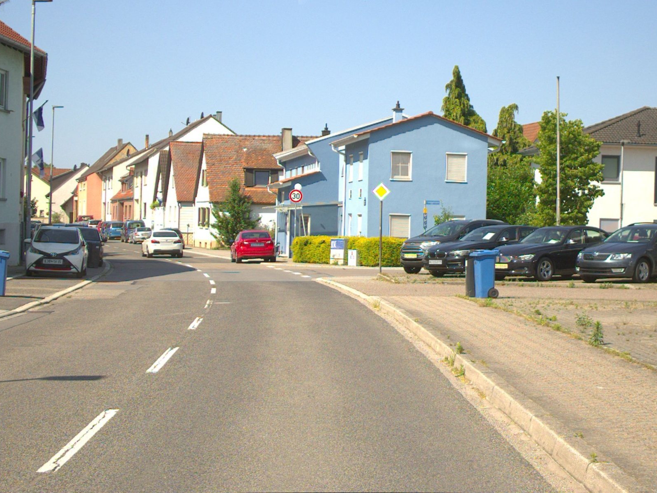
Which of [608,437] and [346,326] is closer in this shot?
[608,437]

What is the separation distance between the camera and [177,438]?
395 inches

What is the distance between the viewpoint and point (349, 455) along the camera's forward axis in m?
9.24

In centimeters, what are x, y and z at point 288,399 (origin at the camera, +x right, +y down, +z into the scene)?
(-35, 132, 1224)

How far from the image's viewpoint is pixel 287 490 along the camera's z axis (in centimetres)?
815

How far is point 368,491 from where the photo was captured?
318 inches

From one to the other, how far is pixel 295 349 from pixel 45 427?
21.8 feet

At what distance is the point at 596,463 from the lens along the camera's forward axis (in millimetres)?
8381

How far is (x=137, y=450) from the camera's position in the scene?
9.46 m

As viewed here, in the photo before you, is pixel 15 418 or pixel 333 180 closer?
pixel 15 418

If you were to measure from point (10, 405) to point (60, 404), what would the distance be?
42 centimetres

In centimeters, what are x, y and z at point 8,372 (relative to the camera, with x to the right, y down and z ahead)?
(-334, 130, 1469)

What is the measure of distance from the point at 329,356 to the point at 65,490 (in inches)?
325

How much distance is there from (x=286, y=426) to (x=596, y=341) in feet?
23.1

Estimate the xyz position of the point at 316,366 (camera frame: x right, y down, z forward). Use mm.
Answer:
(-132, 1287, 15257)

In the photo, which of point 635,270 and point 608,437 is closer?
point 608,437

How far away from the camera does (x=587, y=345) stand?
16.2m

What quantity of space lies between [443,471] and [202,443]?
6.53 ft

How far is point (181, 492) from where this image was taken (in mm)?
8028

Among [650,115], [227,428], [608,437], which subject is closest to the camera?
[608,437]

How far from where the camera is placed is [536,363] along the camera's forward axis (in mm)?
14235

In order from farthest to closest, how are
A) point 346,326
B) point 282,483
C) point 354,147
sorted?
point 354,147 → point 346,326 → point 282,483

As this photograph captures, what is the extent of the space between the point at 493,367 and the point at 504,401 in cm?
150
